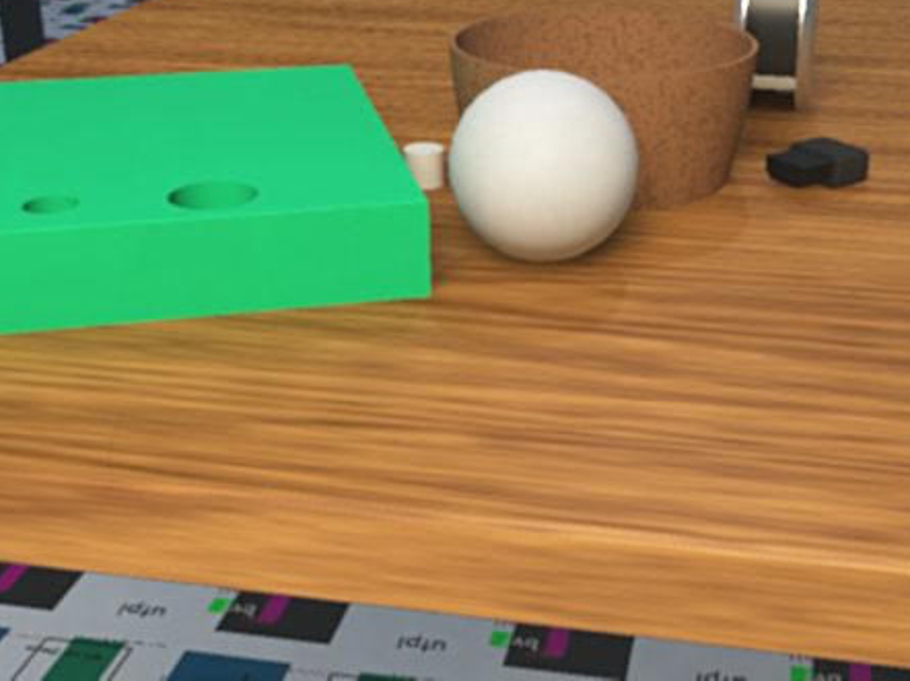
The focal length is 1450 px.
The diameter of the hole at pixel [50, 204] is 18 millimeters.
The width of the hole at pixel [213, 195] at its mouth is 30 millimeters.
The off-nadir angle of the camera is 66 degrees.
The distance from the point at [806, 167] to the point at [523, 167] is 154 millimeters.
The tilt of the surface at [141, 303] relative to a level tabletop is 90 degrees.
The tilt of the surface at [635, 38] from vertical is 6 degrees.
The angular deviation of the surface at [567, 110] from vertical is 51 degrees.
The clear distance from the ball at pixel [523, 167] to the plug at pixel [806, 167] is 94 millimeters.
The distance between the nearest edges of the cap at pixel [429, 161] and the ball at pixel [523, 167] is 55 millimeters.
